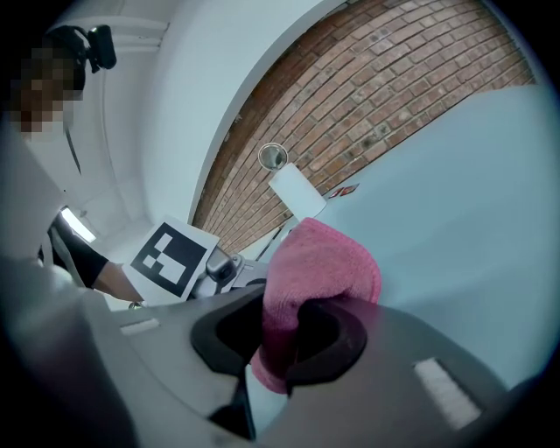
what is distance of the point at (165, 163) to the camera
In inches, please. 40.6 in
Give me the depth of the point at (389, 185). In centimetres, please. 26.1 cm
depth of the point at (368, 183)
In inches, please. 14.3 in
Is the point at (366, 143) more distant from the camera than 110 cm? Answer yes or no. no
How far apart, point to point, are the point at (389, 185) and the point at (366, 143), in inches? 13.9 in
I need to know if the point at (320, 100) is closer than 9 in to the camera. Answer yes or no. no
